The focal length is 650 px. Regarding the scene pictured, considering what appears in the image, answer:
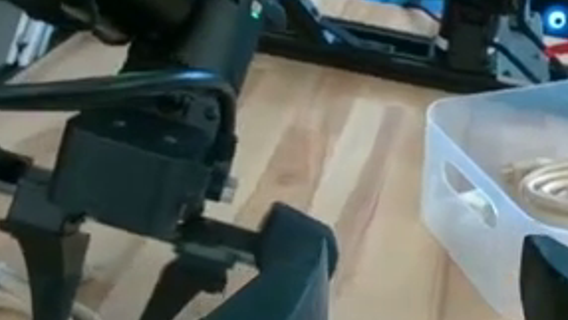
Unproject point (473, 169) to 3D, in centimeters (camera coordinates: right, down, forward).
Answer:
(10.5, 0.5, 35.0)

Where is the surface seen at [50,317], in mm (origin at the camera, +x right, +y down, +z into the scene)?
(-103, 70, 306)

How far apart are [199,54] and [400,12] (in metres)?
0.482

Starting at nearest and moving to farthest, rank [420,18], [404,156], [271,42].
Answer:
1. [404,156]
2. [271,42]
3. [420,18]

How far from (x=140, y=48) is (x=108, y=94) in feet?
0.173

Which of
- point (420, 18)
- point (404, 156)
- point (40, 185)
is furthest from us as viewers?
point (420, 18)

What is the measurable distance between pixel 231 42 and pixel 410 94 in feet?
1.064

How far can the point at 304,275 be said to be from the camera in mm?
91

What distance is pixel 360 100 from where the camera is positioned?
0.568m

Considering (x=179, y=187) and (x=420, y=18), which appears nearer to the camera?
(x=179, y=187)

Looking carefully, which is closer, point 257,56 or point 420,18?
point 257,56

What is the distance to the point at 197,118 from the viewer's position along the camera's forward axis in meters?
0.278

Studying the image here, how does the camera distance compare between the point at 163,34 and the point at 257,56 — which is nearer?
the point at 163,34

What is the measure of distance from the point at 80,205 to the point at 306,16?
0.396 m

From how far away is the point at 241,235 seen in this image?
0.302m

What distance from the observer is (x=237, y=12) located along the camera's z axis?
0.291 m

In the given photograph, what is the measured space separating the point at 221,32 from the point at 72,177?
0.088 meters

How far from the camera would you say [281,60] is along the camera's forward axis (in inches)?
24.36

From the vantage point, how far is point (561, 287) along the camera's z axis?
0.091 meters

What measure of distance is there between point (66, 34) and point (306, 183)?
0.302 meters

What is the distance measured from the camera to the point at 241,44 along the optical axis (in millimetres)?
295

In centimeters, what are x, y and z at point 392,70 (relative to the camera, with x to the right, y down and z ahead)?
(10.1, -8.3, 59.8)

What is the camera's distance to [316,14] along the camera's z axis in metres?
0.610
